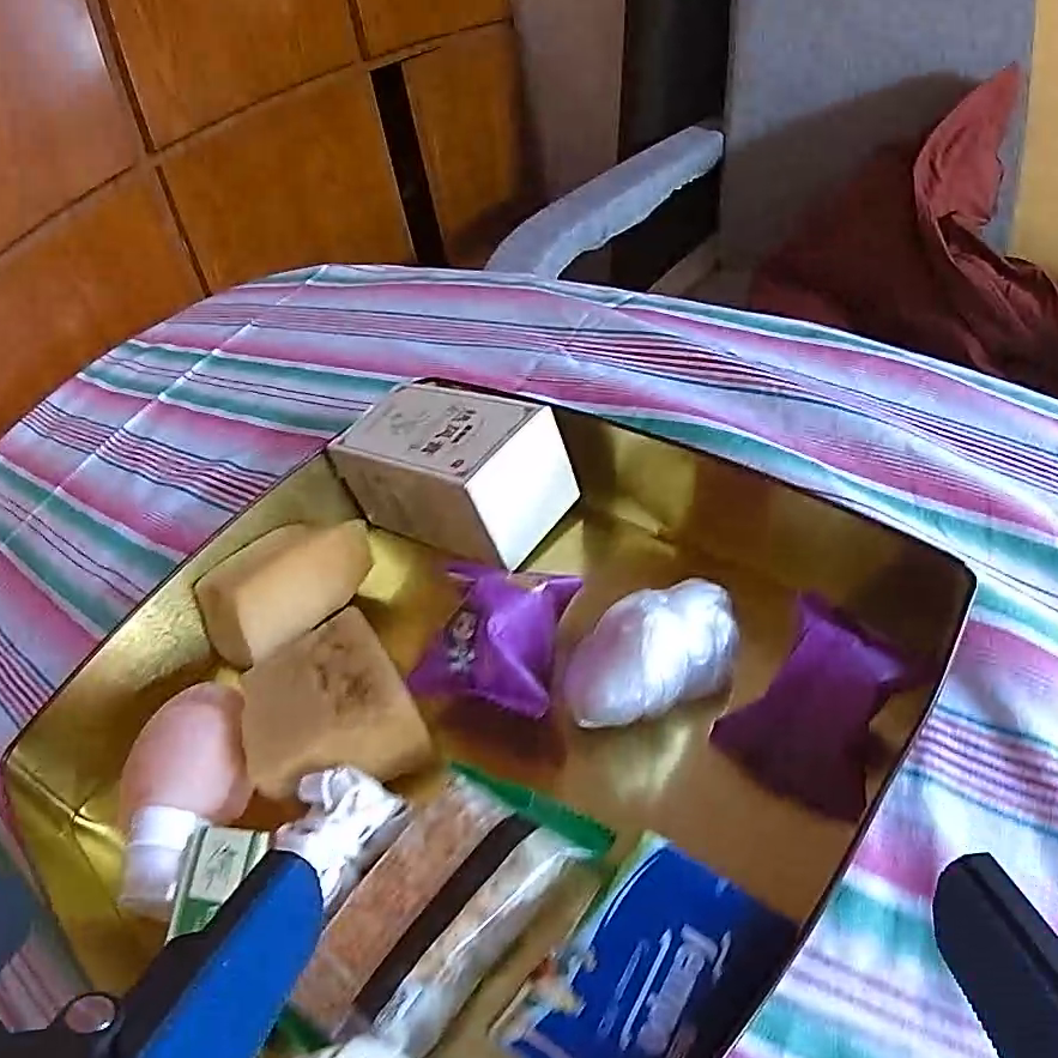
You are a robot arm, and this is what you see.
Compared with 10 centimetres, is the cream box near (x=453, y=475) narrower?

yes

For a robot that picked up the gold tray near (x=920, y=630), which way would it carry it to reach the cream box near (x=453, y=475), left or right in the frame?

left

